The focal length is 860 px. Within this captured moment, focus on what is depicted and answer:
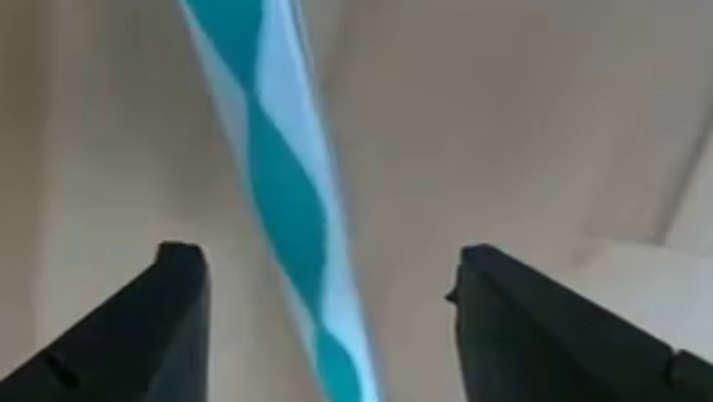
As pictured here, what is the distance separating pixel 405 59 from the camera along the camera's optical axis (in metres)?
0.120

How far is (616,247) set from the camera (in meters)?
0.142

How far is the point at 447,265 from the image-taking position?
5.31 inches

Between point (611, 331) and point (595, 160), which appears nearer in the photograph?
point (611, 331)

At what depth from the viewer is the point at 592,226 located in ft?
0.457

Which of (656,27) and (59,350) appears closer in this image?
(59,350)

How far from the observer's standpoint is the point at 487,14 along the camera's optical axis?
0.120 m

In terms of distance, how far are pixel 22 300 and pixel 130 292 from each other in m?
0.041

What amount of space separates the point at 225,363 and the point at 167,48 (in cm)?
5.2

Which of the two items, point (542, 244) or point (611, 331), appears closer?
point (611, 331)

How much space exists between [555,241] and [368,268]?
30 mm

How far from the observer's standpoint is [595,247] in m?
0.141

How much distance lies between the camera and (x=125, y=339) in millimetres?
78

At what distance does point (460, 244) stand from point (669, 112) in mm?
37

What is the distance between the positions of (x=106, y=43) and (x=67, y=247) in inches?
1.23

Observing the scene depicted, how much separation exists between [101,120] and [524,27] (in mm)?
60

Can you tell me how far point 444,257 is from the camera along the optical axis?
134 millimetres

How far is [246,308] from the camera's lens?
13.1 cm

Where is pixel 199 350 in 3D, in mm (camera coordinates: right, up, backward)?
(-17, -16, -93)

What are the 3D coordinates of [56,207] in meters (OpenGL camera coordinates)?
(-0.042, -0.001, -0.117)

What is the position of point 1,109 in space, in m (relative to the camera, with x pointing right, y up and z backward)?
(-0.047, 0.012, -0.109)
